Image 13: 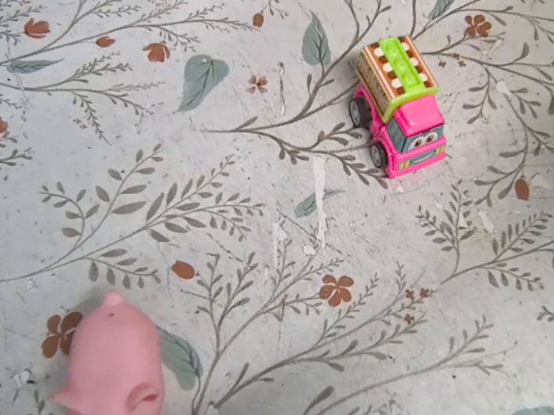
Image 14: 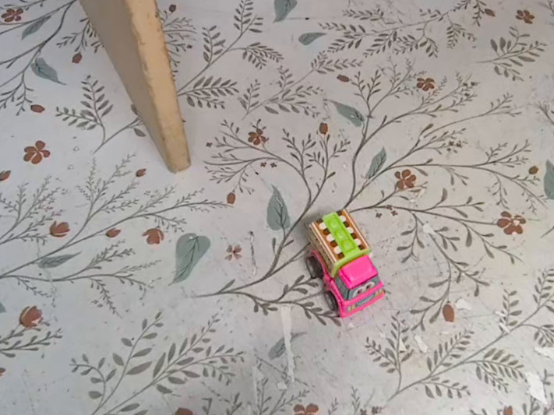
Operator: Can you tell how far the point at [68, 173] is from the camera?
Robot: Approx. 35.7 centimetres.
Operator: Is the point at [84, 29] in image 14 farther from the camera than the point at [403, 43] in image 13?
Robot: Yes.
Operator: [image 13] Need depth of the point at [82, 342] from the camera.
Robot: Approx. 17.9 centimetres.
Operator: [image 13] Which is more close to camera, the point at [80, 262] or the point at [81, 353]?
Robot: The point at [81, 353].
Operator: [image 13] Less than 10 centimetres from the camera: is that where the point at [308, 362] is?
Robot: No.
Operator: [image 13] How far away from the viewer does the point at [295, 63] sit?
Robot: Approx. 26.4 centimetres.
